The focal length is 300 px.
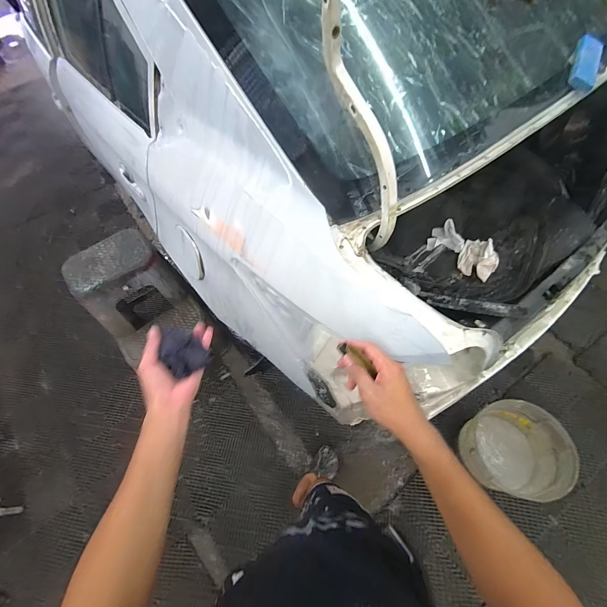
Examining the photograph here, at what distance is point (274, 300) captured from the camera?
0.65 metres

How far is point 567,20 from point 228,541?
190.2 centimetres

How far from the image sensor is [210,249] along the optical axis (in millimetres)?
720

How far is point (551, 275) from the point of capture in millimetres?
931

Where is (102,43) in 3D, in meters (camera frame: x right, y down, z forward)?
(-0.538, -0.694, 0.803)

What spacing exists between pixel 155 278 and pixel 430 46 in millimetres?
1143

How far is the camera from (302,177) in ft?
1.91

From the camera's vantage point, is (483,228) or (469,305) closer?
(469,305)

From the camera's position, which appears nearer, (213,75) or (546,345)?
(213,75)

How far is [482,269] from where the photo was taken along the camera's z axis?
3.400 ft

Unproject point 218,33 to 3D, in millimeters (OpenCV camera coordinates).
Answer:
(-167, -528, 589)

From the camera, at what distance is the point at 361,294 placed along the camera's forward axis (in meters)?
0.52

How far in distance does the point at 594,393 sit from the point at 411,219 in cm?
113.6

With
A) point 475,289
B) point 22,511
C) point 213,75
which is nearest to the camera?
point 213,75

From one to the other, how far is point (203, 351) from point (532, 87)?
2.934 ft

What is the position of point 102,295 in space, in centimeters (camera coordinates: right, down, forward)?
(-75.1, -3.0, 112.3)

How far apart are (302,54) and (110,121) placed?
0.62 m

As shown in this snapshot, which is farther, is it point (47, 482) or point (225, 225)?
point (47, 482)

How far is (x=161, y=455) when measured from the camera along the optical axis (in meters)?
0.41

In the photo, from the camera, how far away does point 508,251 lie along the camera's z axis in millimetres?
1037

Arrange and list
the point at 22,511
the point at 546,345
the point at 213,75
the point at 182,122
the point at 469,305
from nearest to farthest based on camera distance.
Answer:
the point at 213,75, the point at 182,122, the point at 469,305, the point at 22,511, the point at 546,345

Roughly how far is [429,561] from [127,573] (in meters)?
1.14

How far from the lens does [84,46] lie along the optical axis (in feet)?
3.80
